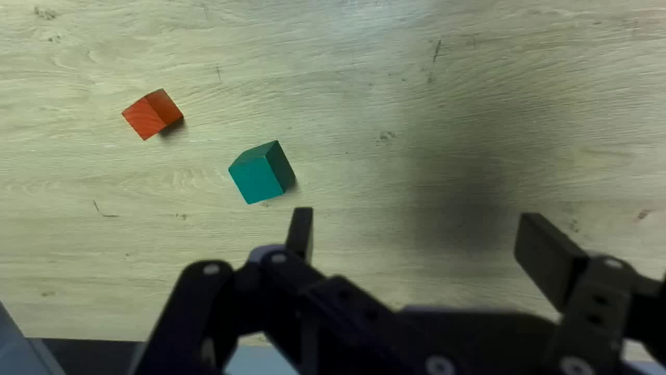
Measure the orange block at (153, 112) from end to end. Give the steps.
Real span ≈ 5.2 cm
Edges: (133, 128), (171, 100)
Span in pixels = sqrt((171 - 133)^2 + (128 - 100)^2) = 47 px
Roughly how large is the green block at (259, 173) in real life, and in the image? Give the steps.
Real span ≈ 6.5 cm
Edges: (237, 185), (287, 160)
Span in pixels = sqrt((287 - 237)^2 + (185 - 160)^2) = 56 px
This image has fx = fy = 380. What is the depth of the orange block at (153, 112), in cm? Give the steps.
Distance from the camera = focal length * real span / span in pixels = 380 * 5.2 / 47 = 42.0 cm
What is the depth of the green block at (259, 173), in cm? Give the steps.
Distance from the camera = focal length * real span / span in pixels = 380 * 6.5 / 56 = 44.1 cm
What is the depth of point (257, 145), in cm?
45.8
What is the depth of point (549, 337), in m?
0.087
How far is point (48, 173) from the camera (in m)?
0.519
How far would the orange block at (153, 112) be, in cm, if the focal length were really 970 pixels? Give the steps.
Distance from the camera = focal length * real span / span in pixels = 970 * 5.2 / 47 = 107.3 cm
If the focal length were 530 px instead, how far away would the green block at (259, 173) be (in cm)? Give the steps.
Distance from the camera = focal length * real span / span in pixels = 530 * 6.5 / 56 = 61.5 cm
